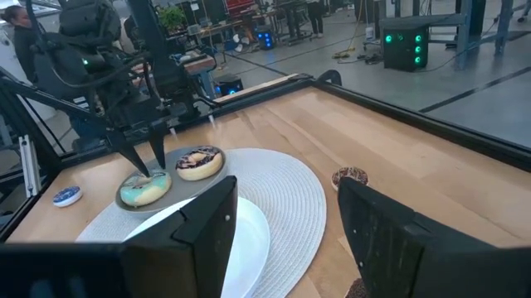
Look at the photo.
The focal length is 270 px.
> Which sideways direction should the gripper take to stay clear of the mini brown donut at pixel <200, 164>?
Right.
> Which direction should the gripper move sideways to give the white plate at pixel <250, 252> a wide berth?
Right.
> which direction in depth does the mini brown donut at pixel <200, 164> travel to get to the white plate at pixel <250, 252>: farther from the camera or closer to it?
Closer.
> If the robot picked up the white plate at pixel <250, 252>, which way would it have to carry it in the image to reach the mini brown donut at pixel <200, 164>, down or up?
Up.
